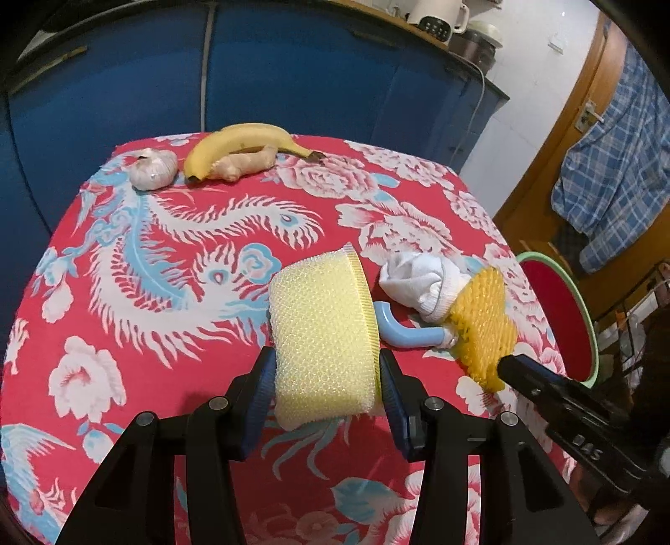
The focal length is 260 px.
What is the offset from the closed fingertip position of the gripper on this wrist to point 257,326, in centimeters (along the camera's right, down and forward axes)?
(-4.5, -1.0, 2.6)

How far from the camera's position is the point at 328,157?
30.5 cm

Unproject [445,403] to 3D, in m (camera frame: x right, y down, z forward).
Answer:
(0.039, 0.039, 0.074)

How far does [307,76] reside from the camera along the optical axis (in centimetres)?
40.3

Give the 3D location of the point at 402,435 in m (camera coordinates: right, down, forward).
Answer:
(0.022, 0.045, 0.068)

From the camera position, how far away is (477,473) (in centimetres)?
12.3

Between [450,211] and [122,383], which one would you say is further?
[450,211]

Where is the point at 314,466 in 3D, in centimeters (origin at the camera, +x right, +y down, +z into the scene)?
(-0.8, 9.7, 11.5)

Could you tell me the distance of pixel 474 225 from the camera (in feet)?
0.983

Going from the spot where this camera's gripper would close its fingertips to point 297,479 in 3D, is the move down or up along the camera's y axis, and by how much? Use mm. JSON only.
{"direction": "down", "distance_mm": 68}

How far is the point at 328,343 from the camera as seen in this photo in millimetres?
116

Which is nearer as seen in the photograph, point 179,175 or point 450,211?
point 179,175

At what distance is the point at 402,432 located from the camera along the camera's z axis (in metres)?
0.068

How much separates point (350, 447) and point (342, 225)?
179 millimetres

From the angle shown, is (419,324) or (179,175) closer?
(419,324)

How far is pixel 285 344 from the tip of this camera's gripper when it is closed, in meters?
0.024

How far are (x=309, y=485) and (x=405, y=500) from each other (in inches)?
2.34

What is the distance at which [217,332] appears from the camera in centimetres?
14.8

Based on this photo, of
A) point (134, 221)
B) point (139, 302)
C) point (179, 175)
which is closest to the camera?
point (139, 302)

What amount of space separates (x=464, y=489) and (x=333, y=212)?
23.2 cm

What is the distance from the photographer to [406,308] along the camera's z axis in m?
0.190

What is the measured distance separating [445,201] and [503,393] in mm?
254

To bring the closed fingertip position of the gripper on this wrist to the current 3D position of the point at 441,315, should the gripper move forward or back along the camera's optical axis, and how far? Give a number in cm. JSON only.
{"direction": "forward", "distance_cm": 3.6}

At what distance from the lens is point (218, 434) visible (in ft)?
0.203

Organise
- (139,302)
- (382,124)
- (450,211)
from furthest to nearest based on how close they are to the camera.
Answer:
(382,124) → (450,211) → (139,302)

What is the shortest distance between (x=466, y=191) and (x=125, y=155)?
0.523 m

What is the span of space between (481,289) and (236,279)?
6.72 inches
